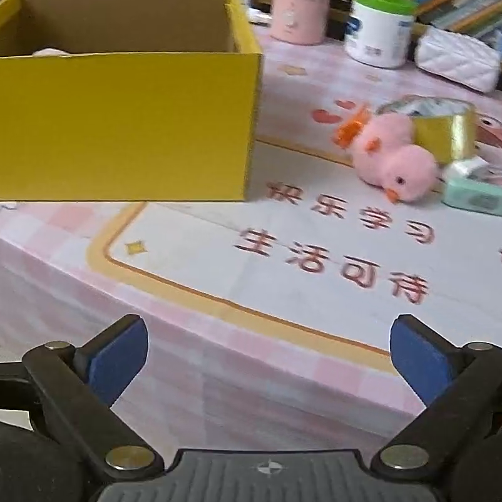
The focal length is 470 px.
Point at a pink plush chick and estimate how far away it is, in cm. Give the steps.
Location: (409, 171)
Opposite edges: (395, 150), (422, 197)
Span in pixels = sqrt((422 - 395)^2 + (197 - 150)^2) = 54 px
True span ≈ 4.4 cm
Depth = focal length * true span / span in pixels = 470 * 4.4 / 54 = 38.3 cm
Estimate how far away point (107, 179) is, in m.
0.330
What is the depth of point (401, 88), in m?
0.594
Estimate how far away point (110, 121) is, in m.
0.299
